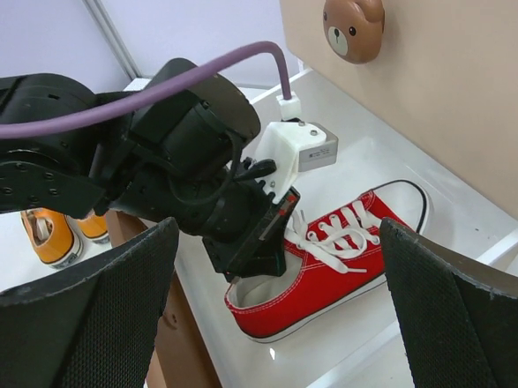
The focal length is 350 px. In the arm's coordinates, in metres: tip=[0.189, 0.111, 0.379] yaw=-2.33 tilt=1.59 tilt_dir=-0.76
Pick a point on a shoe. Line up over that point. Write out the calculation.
Shoe: pixel (353, 260)
Going straight down, the gripper lands at: (329, 373)
Error right in the image: about 0.038 m
Error up in the image: about 0.079 m
Image right, in the arm's axes = (cos(yaw), sin(yaw)) = (cos(-2.33), sin(-2.33)) = (-0.688, -0.725)
Image up, in the arm's axes = (-sin(yaw), cos(yaw)) = (0.725, -0.688)
Move = error right * image right + error up * image up = 0.038 * (-0.688, -0.725) + 0.079 * (0.725, -0.688) = (0.031, -0.082) m
Goal = tip + move = (0.189, 0.111) + (0.031, -0.082) = (0.220, 0.029) m
Length of the move = sqrt(0.031^2 + (-0.082)^2) = 0.088 m
Lined up to begin with (within 0.02 m)? 0.088 >= 0.02, so no
